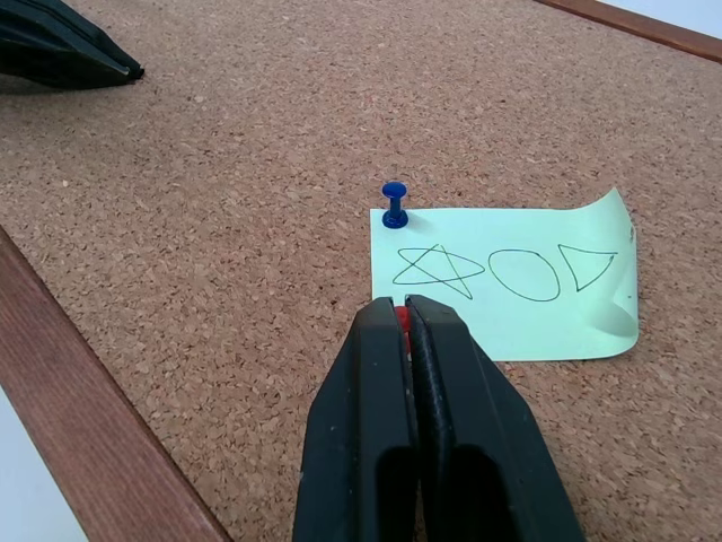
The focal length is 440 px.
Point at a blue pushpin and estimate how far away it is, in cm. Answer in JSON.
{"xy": [394, 204], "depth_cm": 12.6}
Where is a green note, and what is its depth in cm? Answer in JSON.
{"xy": [507, 281], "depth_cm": 11.9}
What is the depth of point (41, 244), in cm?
12.5
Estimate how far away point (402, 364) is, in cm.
7.0
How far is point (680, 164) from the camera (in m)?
0.151
